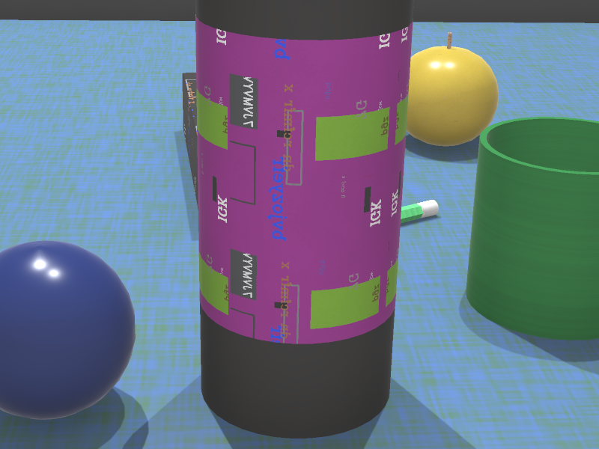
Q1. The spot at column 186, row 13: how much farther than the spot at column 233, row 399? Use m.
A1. 0.649 metres

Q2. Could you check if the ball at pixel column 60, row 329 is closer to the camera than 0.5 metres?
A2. yes

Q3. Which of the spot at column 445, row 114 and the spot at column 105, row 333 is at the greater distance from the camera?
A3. the spot at column 445, row 114

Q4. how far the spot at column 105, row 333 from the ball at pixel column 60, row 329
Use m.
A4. 0.017 metres

